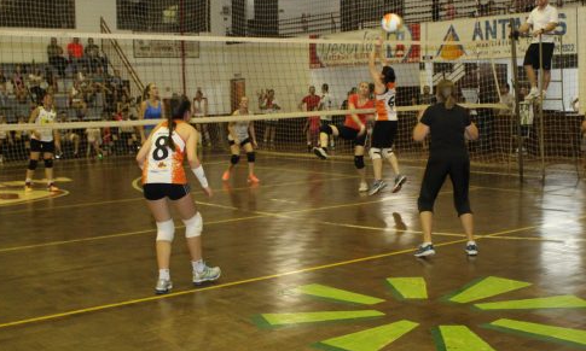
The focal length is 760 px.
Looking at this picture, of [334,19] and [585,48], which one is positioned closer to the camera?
[585,48]

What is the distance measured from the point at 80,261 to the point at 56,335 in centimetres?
294

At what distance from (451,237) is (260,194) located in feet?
18.4

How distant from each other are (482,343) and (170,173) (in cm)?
323

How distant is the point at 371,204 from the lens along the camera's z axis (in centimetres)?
1273

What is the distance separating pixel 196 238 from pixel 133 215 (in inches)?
209

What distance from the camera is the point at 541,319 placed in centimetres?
601

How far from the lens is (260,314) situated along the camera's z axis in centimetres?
652

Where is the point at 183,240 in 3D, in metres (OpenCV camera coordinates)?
(-1.44, 0.85, 10.10)

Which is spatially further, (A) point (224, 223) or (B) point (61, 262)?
(A) point (224, 223)

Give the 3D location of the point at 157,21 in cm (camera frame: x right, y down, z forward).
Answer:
(-560, -643, 3183)

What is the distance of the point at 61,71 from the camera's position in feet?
88.0

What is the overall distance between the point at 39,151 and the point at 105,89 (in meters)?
9.28

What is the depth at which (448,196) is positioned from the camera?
13.5m

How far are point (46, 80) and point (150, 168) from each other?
2052cm

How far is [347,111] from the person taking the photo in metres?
14.6

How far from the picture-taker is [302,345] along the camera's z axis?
18.5 ft

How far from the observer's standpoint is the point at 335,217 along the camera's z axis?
11.5 metres

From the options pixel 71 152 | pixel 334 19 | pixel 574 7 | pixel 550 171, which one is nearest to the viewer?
pixel 550 171

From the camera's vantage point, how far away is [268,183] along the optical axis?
1637cm

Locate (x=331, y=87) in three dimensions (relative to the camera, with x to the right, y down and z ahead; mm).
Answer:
(1503, -3422, 29340)

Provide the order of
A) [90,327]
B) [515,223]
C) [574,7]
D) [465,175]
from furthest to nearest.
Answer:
1. [574,7]
2. [515,223]
3. [465,175]
4. [90,327]

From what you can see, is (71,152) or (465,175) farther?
(71,152)
